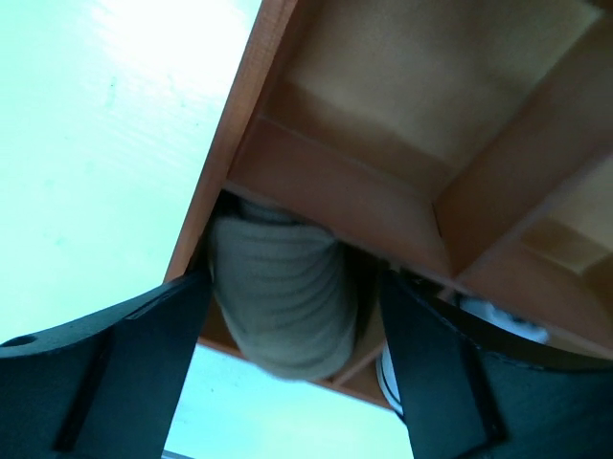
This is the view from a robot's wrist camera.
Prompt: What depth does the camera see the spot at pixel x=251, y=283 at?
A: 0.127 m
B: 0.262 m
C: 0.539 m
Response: A

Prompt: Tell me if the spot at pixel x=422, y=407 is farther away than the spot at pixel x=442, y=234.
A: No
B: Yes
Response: A

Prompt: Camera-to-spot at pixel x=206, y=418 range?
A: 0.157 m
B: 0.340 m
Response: B

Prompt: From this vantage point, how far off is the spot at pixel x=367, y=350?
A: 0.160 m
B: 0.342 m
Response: A

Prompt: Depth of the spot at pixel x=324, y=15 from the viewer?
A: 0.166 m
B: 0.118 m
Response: B

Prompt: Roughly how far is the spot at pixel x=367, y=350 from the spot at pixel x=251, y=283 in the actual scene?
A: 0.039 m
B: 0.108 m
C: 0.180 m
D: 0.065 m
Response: D

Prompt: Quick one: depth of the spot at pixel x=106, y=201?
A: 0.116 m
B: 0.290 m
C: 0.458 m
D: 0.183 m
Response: D

